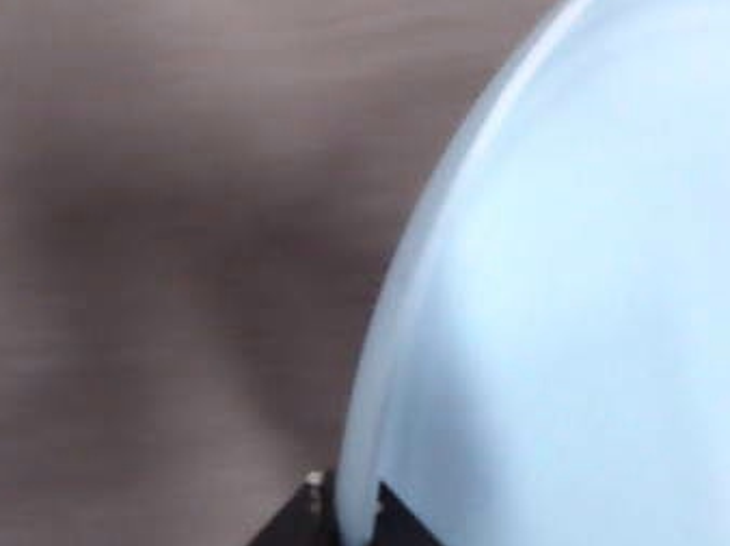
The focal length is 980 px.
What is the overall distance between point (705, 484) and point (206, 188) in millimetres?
182

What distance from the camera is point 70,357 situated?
0.286m

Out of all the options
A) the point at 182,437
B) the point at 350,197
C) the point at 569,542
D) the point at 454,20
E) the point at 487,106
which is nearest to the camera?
the point at 487,106

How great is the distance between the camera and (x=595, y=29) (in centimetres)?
16.3

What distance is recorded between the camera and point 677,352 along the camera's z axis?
0.182 meters

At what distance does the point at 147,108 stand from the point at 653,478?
20.6 cm

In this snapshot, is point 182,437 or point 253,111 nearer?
point 182,437

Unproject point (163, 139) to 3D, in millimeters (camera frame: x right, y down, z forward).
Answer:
(-65, -43, 315)

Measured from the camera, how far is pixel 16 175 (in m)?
0.304

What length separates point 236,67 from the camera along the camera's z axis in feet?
1.077

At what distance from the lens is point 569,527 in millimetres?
169

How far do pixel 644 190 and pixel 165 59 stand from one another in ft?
0.648

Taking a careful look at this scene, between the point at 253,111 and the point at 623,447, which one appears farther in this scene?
the point at 253,111

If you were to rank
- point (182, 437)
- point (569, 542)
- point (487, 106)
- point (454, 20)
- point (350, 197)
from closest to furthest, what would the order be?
point (487, 106) < point (569, 542) < point (182, 437) < point (350, 197) < point (454, 20)

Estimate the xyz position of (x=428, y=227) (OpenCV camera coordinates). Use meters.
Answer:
(0.008, -0.006, 0.124)

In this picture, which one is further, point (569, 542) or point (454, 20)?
point (454, 20)

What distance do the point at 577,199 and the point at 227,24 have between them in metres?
0.200

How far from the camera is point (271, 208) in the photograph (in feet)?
1.019

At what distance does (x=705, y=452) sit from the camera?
0.610ft

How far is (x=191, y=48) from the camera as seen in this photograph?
32.9 centimetres

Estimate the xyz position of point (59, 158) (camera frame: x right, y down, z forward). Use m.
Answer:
(-0.096, -0.036, 0.308)

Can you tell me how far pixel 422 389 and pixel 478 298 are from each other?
1.8cm

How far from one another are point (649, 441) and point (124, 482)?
0.516 feet
